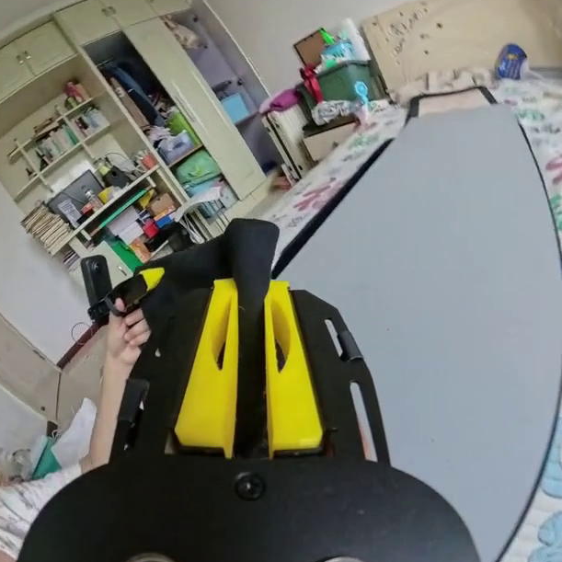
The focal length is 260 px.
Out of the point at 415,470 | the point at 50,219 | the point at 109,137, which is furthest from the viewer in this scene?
the point at 109,137

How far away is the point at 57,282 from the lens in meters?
2.84

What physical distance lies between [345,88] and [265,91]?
151.7 cm

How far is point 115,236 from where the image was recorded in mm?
3038

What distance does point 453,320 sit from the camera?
37.9 cm

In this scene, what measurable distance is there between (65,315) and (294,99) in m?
4.33

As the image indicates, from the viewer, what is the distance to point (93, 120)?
8.713 ft

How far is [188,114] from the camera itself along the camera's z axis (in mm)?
2933

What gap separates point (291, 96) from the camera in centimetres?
266.1

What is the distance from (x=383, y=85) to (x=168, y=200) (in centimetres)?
298.6

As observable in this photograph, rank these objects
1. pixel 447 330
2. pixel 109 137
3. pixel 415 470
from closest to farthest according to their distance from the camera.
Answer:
pixel 415 470 < pixel 447 330 < pixel 109 137

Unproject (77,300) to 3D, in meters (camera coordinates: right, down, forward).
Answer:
(-2.993, 0.269, 3.069)

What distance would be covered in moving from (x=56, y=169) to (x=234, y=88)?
2.96 metres

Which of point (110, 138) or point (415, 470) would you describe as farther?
point (110, 138)

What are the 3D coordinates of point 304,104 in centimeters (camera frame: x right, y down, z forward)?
(34.2, -212.6, 274.1)

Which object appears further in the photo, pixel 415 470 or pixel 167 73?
pixel 167 73

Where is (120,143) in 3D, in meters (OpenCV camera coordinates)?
(-2.329, -2.082, 3.064)

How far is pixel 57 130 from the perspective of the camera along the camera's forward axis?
237.2cm

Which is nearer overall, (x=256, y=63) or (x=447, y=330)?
(x=447, y=330)

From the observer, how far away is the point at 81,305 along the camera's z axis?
3116 millimetres

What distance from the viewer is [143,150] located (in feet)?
9.12

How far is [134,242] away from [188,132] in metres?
1.69

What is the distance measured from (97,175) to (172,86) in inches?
63.74
